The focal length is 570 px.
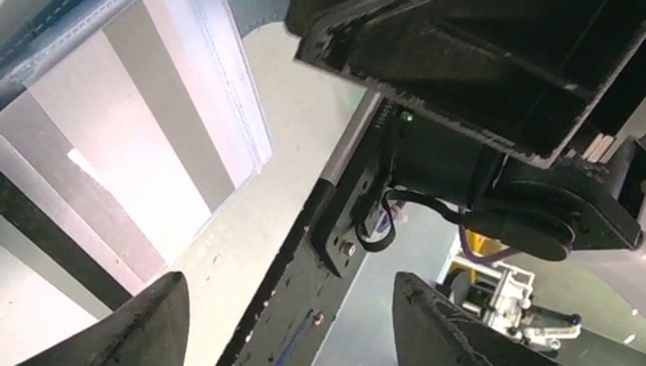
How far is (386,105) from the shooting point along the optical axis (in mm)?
358

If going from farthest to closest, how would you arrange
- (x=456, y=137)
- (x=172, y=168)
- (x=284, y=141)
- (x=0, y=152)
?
1. (x=456, y=137)
2. (x=284, y=141)
3. (x=172, y=168)
4. (x=0, y=152)

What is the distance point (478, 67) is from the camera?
17.0 centimetres

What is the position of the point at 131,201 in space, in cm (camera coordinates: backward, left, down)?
(-17.2, 5.9, 0.6)

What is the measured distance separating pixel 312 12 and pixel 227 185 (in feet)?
0.250

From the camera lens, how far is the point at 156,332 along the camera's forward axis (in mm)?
109

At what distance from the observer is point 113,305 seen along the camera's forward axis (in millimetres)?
180

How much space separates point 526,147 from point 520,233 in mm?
157

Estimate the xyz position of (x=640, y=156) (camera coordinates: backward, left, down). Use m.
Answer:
(-0.327, -0.176, -0.014)

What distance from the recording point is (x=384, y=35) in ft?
0.528

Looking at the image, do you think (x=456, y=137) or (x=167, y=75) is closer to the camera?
(x=167, y=75)

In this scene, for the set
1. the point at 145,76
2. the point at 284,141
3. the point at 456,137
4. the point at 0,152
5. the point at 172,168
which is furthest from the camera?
the point at 456,137

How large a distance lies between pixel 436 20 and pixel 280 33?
8.9 cm

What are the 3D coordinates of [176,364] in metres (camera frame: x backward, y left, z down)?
(-0.126, 0.033, 0.041)

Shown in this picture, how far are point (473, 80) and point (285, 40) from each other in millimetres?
94

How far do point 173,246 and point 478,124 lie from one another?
4.35 inches

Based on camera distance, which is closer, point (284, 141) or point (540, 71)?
point (540, 71)

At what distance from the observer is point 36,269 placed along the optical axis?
145 mm

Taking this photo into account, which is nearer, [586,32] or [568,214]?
[586,32]

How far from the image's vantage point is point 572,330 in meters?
2.233

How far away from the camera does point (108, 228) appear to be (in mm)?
166

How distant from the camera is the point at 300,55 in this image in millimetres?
161

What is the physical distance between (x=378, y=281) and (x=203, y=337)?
28.2cm
